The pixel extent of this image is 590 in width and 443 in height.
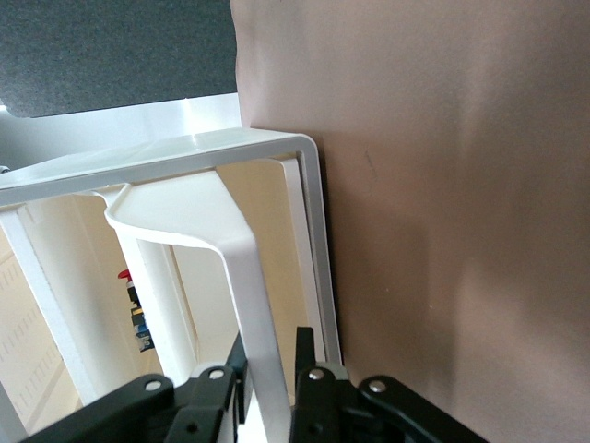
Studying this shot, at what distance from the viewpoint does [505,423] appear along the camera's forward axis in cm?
13.9

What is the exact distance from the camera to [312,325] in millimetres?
319

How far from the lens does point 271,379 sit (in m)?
0.14

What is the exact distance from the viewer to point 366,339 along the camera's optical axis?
0.27 m

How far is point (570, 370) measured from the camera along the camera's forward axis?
10.6 cm

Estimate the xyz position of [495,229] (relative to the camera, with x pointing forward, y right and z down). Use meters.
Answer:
(0.123, 0.068, 0.001)

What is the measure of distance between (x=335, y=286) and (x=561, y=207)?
0.768ft

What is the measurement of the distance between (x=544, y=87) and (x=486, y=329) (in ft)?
0.29

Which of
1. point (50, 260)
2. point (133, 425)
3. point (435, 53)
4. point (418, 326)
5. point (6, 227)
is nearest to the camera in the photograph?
point (133, 425)

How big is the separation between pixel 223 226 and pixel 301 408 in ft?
0.23

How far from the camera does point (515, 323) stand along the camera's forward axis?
0.12 meters

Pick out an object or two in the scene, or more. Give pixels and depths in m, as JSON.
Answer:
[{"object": "white handle bar", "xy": [241, 268], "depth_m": 0.127}]

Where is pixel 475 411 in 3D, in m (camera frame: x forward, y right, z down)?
(0.156, 0.078, 0.082)

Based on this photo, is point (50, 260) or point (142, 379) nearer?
point (142, 379)

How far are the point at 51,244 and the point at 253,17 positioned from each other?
0.33 meters

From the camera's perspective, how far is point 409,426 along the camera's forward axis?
0.09 meters

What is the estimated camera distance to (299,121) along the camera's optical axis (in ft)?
1.05

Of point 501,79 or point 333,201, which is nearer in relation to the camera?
point 501,79
